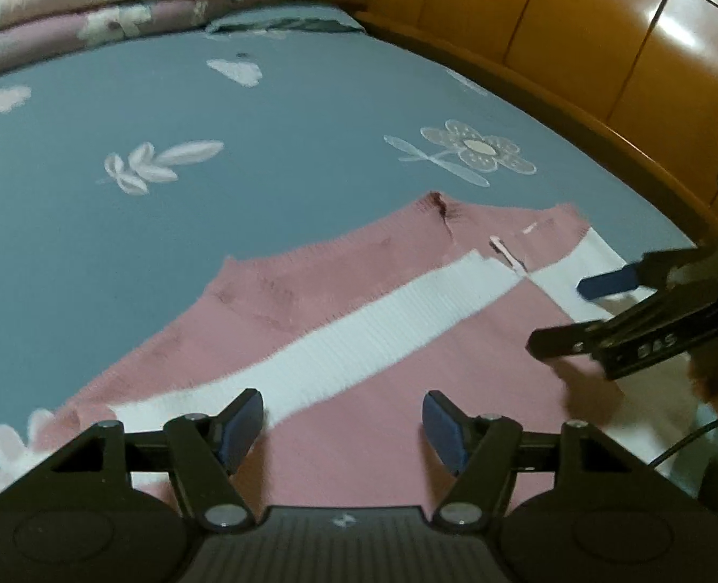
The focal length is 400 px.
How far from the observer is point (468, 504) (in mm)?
63

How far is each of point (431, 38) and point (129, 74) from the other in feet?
2.269

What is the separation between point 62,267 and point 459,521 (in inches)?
10.51

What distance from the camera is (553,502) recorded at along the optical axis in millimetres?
58

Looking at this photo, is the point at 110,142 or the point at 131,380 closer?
the point at 131,380

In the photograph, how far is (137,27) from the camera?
0.595 m

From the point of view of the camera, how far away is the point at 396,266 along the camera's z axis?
26.2 centimetres

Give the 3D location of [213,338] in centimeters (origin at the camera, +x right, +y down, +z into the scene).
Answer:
(-7.6, 2.4, 19.6)

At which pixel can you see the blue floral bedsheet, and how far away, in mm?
(134, 210), 260 mm

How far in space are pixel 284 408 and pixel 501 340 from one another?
0.456 ft

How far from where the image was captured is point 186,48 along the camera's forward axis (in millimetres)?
597

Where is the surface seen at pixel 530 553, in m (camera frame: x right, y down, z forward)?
(0.027, 0.039, 0.047)

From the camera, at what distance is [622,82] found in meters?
0.542

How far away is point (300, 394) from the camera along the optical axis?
18.7 centimetres

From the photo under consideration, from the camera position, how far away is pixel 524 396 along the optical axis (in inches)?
8.30

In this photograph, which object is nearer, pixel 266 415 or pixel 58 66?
pixel 266 415

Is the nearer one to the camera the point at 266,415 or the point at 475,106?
the point at 266,415

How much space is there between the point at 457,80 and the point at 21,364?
32.16 inches
